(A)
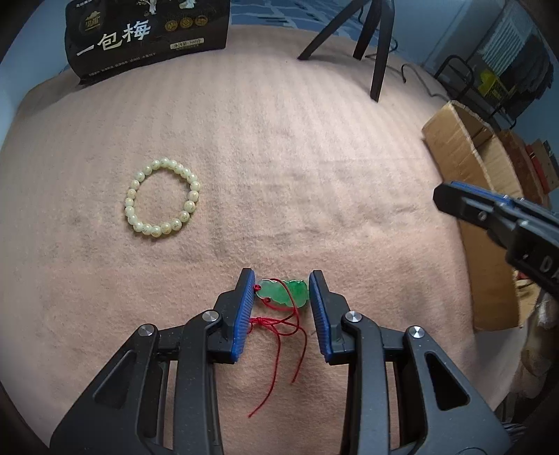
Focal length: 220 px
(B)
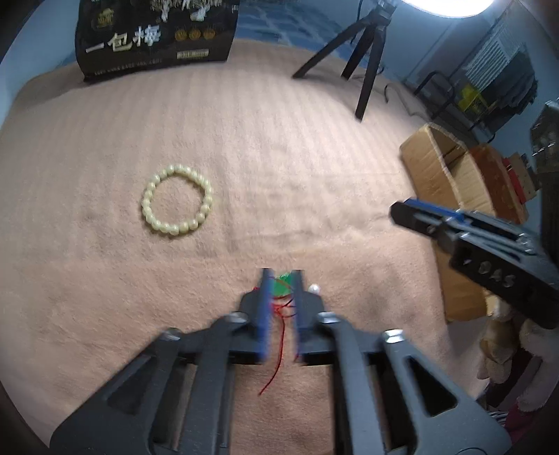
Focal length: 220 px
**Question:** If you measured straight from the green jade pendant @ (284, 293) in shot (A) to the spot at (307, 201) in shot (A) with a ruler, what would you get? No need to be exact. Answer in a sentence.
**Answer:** The real-world distance between the green jade pendant @ (284, 293) in shot (A) and the spot at (307, 201) in shot (A) is approximately 7 cm.

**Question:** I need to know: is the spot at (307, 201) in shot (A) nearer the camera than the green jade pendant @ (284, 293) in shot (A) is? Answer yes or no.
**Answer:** No

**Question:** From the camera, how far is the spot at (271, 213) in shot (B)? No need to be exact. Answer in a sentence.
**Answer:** The spot at (271, 213) in shot (B) appears at a camera distance of 17 cm.

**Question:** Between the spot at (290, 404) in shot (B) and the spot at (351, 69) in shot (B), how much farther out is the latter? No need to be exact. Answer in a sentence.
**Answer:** Along the optical axis, the spot at (351, 69) in shot (B) is offset behind the spot at (290, 404) in shot (B) by 19 cm.

